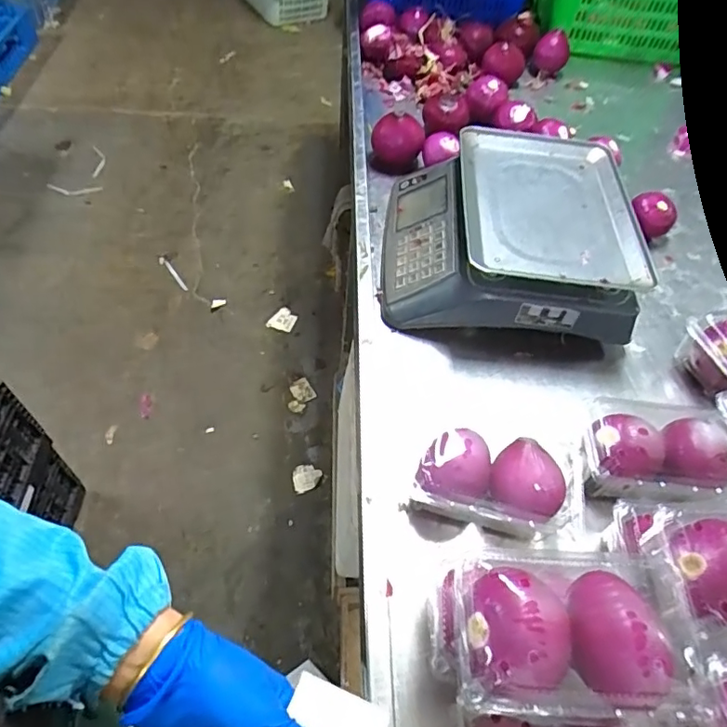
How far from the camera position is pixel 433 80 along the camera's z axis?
1.033 meters

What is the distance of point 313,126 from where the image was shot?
7.189 feet

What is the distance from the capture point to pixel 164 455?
4.790ft

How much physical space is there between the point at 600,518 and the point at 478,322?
0.910 feet

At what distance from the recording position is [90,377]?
5.111ft

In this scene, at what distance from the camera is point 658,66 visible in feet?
3.780

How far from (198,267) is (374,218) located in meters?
1.236

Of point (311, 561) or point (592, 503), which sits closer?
point (592, 503)

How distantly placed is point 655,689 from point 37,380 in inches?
66.37

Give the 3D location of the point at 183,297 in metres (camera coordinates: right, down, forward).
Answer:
(-0.604, -0.223, 1.811)

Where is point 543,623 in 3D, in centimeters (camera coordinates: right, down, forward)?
(12.3, 17.7, 36.8)

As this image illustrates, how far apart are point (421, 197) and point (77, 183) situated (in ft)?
5.760

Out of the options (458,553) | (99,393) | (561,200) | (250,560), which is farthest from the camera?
(99,393)

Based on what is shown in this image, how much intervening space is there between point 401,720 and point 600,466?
0.306 m

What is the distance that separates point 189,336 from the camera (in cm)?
169.3

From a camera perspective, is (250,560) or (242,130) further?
(242,130)

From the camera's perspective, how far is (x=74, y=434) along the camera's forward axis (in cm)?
148.4

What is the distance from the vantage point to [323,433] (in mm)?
1487

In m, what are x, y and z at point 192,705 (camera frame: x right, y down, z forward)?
(-0.096, 0.193, 0.304)

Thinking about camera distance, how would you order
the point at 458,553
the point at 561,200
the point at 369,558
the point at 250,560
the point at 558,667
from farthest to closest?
the point at 250,560 → the point at 561,200 → the point at 458,553 → the point at 369,558 → the point at 558,667

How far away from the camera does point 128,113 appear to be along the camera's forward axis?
91.53 inches

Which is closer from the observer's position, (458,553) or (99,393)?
(458,553)

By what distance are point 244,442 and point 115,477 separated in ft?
1.125
